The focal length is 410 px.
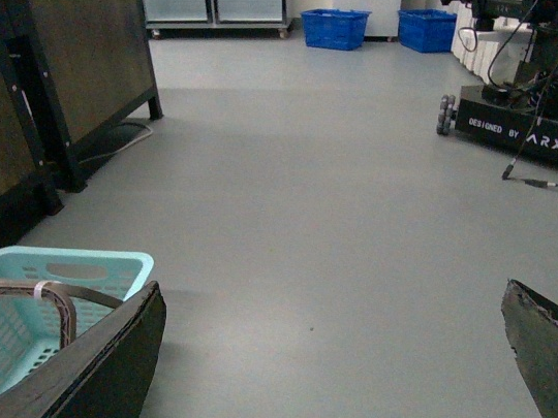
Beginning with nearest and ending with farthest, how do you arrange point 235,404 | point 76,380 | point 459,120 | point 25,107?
point 76,380
point 235,404
point 25,107
point 459,120

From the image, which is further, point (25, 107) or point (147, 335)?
point (25, 107)

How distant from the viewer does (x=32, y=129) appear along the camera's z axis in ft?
3.52

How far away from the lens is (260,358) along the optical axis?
2.463ft

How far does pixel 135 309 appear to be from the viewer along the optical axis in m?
0.09

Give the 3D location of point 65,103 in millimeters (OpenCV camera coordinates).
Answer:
(-613, -303, 1187)

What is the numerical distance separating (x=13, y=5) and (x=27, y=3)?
46 mm

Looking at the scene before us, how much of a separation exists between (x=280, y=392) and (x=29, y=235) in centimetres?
82.1

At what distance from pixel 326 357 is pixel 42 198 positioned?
2.892 feet

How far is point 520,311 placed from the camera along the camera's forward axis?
0.09 meters

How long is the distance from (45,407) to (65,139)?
128.8 cm

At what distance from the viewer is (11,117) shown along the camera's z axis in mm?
996

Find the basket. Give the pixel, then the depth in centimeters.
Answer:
(13,319), 69.4 centimeters

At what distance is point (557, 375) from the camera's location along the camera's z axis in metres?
0.08

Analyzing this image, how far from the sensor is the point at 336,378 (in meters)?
0.71

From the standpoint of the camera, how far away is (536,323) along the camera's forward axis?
8.4cm

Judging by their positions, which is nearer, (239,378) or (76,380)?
(76,380)

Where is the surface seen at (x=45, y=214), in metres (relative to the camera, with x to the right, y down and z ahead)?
(-0.649, 0.014, 1.159)
